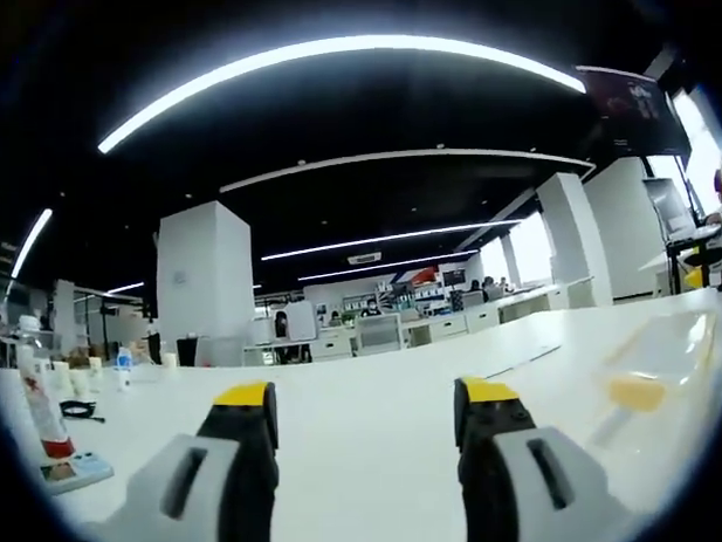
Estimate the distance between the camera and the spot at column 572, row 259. 3.11 m
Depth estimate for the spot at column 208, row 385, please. 0.65 m
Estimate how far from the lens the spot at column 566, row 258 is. 3.26 m
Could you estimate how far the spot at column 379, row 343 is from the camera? 2.34 m
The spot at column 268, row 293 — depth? 5.04 m
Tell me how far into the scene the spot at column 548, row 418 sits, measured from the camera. 0.20 m
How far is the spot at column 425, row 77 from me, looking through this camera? 1.67 m
